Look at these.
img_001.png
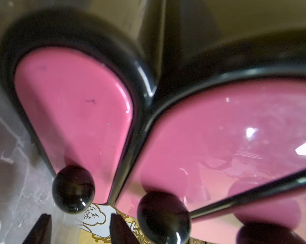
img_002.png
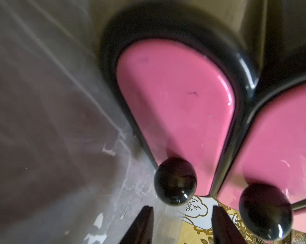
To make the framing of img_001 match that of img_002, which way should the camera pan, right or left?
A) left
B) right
A) left
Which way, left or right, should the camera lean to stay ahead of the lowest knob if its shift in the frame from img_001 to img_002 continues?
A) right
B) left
A) right
